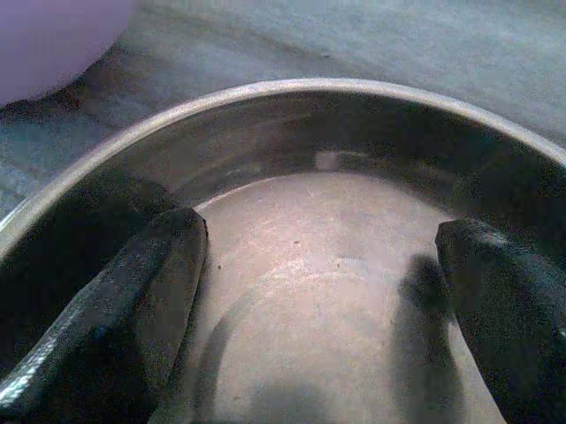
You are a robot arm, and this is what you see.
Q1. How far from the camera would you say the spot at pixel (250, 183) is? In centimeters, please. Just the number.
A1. 11.5

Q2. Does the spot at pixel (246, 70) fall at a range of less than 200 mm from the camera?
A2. Yes.

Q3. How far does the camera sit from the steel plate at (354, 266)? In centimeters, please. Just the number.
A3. 10.7

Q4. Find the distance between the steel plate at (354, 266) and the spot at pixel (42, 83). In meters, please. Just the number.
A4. 0.121

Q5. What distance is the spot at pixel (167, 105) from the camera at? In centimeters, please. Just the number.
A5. 12.1

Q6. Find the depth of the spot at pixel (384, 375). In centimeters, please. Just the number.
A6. 9.1

